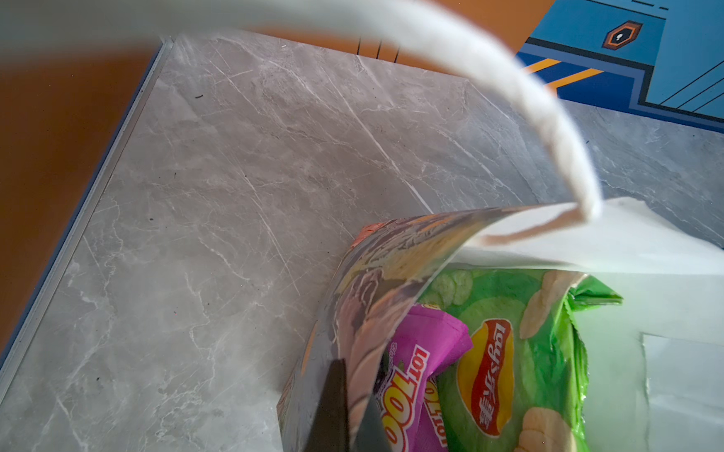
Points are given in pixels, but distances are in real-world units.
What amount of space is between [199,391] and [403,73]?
1.762ft

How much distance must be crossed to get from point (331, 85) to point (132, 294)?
0.398m

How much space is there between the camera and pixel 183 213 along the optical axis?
35.2cm

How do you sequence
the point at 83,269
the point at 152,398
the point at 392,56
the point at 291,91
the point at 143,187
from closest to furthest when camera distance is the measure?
the point at 152,398, the point at 83,269, the point at 143,187, the point at 291,91, the point at 392,56

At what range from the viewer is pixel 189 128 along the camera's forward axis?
393 mm

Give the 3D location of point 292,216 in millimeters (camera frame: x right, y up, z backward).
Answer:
(-97, 12, -377)

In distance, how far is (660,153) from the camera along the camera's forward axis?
0.546 meters

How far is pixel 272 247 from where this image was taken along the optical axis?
1.176 feet

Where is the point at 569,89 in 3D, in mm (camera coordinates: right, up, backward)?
(407, 253, -559)

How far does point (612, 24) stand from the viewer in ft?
1.485

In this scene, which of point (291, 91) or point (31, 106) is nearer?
point (31, 106)

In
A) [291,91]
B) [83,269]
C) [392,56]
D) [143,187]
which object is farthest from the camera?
[392,56]

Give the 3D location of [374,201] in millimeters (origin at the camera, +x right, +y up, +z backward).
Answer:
(17, 35, -408)

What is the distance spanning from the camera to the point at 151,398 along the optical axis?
0.936ft

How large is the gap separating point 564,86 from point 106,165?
786mm

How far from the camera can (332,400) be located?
0.075 meters

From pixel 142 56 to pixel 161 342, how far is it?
418 mm

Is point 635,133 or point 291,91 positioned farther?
point 635,133

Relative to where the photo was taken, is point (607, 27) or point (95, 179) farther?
point (607, 27)

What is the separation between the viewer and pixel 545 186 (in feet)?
1.548

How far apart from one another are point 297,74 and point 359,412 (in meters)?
0.496

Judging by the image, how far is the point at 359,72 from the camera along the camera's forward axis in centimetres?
48.8

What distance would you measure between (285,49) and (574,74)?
53.7 cm
